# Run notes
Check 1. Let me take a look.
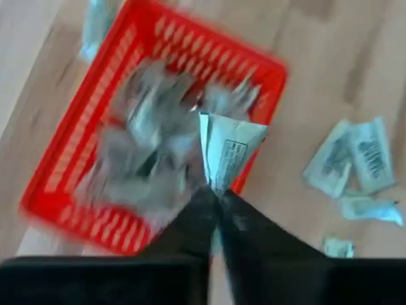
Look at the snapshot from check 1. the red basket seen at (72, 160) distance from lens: 0.17m
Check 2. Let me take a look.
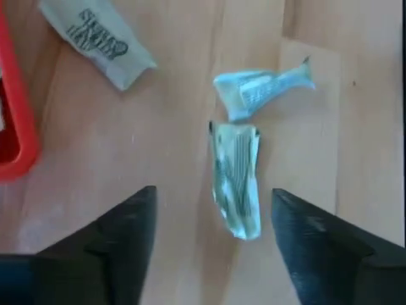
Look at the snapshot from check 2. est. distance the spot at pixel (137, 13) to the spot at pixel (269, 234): 0.15m
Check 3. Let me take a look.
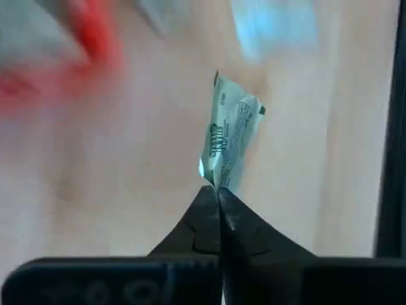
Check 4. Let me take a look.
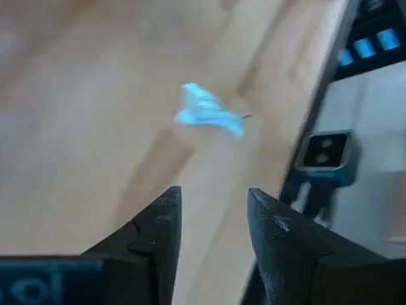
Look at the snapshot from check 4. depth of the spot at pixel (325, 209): 0.25m
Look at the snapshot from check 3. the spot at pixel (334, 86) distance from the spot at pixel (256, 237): 0.17m
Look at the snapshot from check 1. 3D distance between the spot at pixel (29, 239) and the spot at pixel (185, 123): 0.15m
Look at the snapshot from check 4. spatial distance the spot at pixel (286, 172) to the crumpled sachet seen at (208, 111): 0.11m
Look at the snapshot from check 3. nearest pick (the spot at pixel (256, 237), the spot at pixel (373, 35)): the spot at pixel (256, 237)
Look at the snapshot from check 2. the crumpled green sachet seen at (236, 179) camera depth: 0.15m
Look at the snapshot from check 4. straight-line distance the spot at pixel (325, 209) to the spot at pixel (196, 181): 0.12m
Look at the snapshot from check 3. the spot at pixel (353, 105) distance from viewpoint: 0.20m
